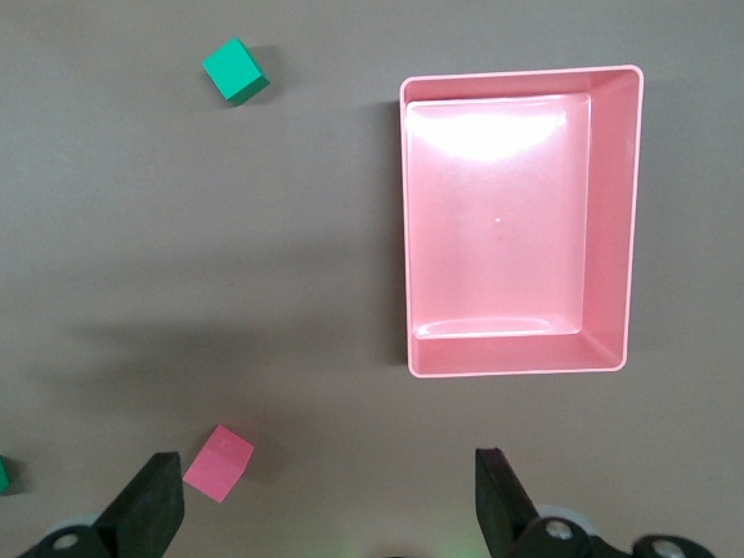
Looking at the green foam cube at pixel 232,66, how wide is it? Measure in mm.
52 millimeters.
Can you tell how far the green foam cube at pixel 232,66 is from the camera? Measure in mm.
546 millimeters.
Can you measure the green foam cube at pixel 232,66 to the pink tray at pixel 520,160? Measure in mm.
352 millimeters.
